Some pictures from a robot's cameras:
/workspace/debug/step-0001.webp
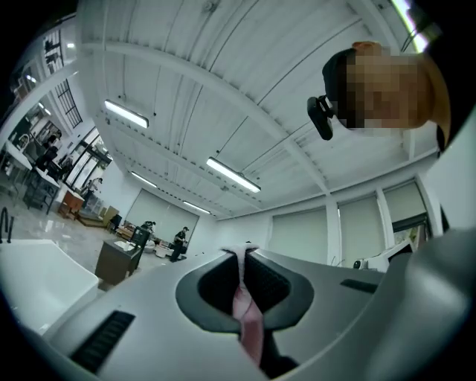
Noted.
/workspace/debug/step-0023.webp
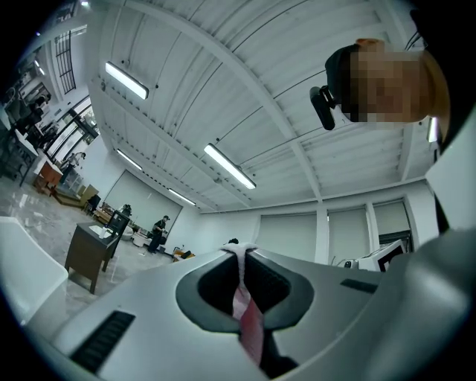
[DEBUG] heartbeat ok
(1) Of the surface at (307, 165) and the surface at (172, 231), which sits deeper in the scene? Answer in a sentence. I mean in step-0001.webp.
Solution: Between the surface at (307, 165) and the surface at (172, 231), the one lying at greater depth is the surface at (172, 231).
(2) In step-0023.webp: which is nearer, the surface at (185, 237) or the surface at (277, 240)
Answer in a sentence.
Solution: Measured from the camera, the closer of the surface at (185, 237) and the surface at (277, 240) is the surface at (277, 240).
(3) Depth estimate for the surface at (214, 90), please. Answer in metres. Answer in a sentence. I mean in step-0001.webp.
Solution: Along the camera's viewing axis, the surface at (214, 90) is 0.99 m out.
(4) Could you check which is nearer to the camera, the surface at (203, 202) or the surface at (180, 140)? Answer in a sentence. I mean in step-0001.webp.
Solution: Comparing the surface at (203, 202) with the surface at (180, 140), the nearer to the camera is the surface at (180, 140).
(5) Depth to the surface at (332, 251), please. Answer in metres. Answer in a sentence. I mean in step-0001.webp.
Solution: The estimated depth of the surface at (332, 251) from the camera is 1.53 m.
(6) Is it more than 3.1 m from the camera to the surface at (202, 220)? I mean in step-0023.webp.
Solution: Yes.
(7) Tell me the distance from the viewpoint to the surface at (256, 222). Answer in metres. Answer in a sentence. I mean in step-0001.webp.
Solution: The picture puts the surface at (256, 222) at a depth of 3.66 m.
